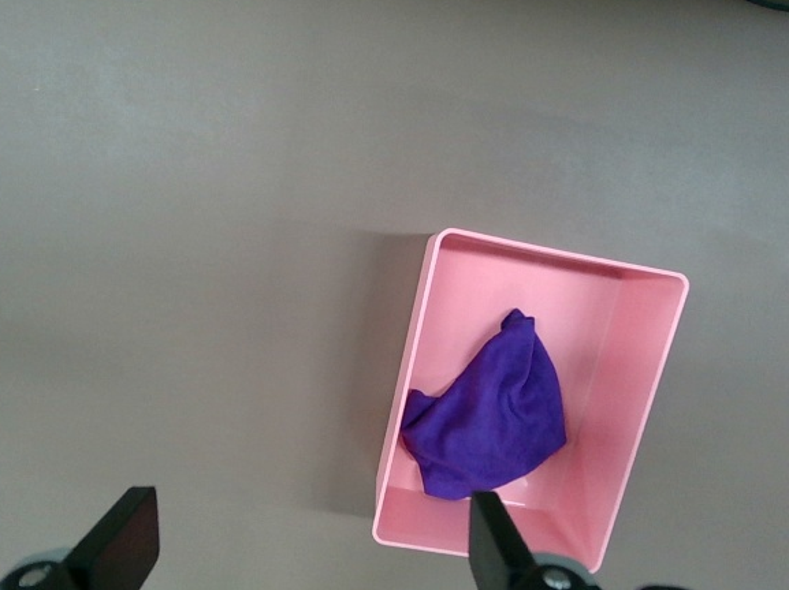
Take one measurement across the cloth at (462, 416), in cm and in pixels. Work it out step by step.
Actual span ≈ 19.0 cm
Edges: (404, 443), (556, 375)
Apparent span = √((556 - 404)² + (443 - 375)²) = 167 px
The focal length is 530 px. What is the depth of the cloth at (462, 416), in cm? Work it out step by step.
Depth = focal length × actual span / apparent span = 530 × 19.0 / 167 = 60.3 cm
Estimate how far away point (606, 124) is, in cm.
55.4
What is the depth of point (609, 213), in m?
0.573
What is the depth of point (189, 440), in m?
0.613
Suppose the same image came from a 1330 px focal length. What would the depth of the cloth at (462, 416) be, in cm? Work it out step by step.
Depth = focal length × actual span / apparent span = 1330 × 19.0 / 167 = 151.3 cm
